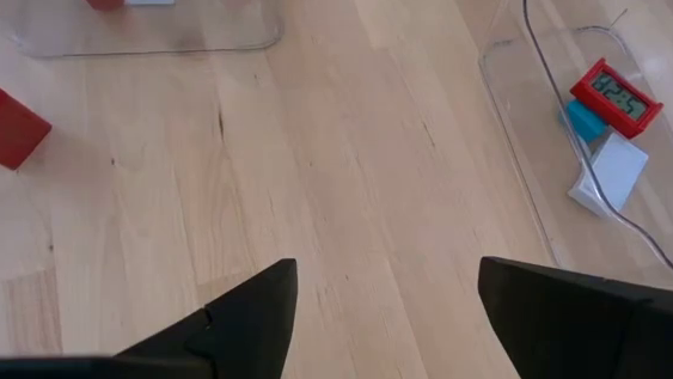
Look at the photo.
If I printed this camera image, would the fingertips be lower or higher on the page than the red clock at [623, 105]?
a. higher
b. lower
b
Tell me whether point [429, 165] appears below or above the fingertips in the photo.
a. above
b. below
a
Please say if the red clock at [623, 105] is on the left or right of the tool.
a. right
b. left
a
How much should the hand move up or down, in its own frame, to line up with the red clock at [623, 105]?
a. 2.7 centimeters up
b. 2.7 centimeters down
a
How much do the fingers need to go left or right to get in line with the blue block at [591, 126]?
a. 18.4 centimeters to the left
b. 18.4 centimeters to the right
b
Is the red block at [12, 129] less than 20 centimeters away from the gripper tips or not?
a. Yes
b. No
b
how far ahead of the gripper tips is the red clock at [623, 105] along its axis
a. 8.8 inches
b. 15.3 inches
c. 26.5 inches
a
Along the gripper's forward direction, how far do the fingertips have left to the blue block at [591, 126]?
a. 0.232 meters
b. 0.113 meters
a
